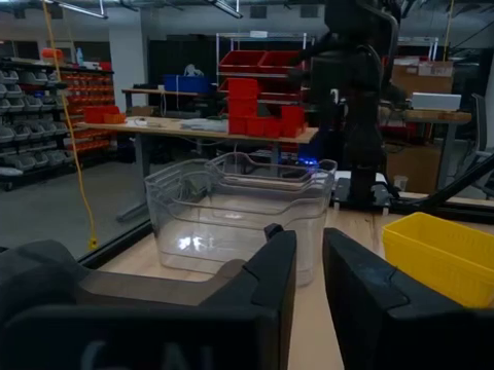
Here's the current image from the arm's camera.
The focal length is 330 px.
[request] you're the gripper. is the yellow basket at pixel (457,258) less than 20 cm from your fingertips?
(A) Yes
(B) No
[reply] B
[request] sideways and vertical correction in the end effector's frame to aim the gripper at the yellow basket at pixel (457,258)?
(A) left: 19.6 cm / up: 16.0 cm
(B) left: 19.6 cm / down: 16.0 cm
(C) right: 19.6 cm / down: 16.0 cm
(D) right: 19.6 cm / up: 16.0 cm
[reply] C
